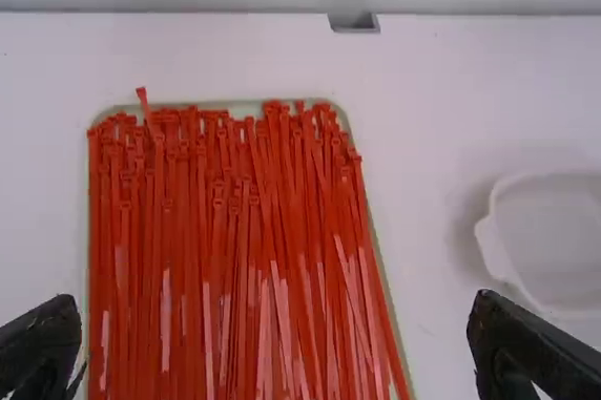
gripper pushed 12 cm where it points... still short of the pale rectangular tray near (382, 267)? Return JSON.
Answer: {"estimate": true}
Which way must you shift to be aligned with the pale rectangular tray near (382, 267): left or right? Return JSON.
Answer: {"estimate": "right"}
